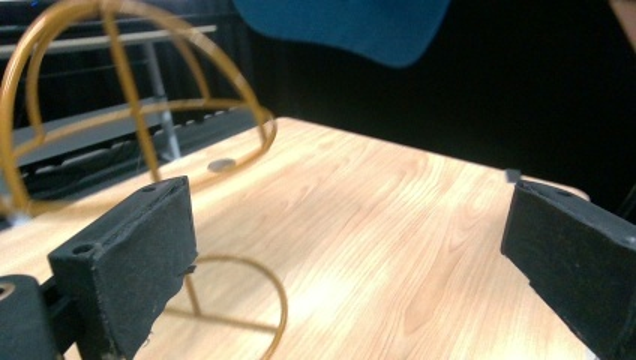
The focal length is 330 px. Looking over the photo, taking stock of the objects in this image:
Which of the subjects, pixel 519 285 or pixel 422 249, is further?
pixel 422 249

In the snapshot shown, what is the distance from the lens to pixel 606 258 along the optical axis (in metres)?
0.063

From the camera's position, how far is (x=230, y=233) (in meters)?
0.403

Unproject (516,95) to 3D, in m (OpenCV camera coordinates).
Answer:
(0.631, -0.266, 1.016)

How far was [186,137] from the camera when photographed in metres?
2.232

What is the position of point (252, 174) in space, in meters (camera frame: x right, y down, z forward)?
(-0.105, -0.008, 0.534)

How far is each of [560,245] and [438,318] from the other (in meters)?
0.247

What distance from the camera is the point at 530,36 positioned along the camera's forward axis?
95.5 centimetres

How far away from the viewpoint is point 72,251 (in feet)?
0.184

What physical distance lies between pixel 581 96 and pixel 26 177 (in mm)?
2457

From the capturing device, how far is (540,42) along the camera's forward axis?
942mm

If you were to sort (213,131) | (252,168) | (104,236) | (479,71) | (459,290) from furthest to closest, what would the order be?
(213,131), (479,71), (252,168), (459,290), (104,236)

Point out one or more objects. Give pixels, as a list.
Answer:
- stand [137,126]

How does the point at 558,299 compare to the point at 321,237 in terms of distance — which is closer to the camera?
the point at 558,299

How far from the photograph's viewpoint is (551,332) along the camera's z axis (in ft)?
0.900

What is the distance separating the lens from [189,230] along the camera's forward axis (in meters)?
0.089

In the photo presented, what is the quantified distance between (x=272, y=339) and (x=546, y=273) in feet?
0.800

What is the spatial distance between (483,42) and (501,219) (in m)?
0.859
